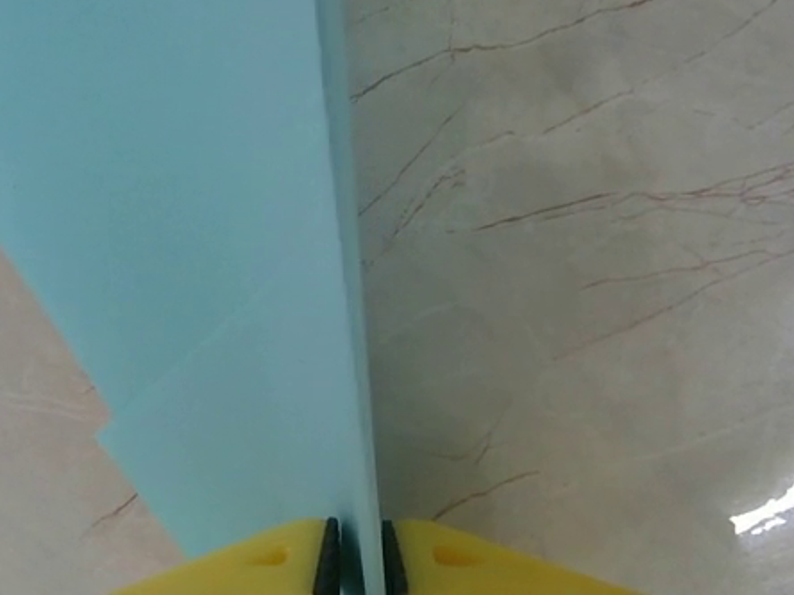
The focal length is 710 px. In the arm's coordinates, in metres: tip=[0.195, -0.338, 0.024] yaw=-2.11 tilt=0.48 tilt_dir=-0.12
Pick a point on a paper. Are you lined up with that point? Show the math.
Paper: pixel (104, 33)
Going straight down, the gripper lands at: (361, 554)
Offset right in the image ≈ -0.036 m
Offset up in the image ≈ 0.073 m
Image right, in the arm's axes = (cos(yaw), sin(yaw)) = (cos(-2.11), sin(-2.11)) = (-0.513, -0.858)
Image up, in the arm's axes = (-sin(yaw), cos(yaw)) = (0.858, -0.513)
Move = offset right * image right + offset up * image up = -0.036 * (-0.513, -0.858) + 0.073 * (0.858, -0.513) = (0.081, -0.007) m
New position = tip + move = (0.195, -0.338) + (0.081, -0.007) = (0.276, -0.345) m
Length of the move = sqrt(0.081^2 + (-0.007)^2) = 0.081 m
Lined up (within 0.02 m)? 0.081 >= 0.02, so no
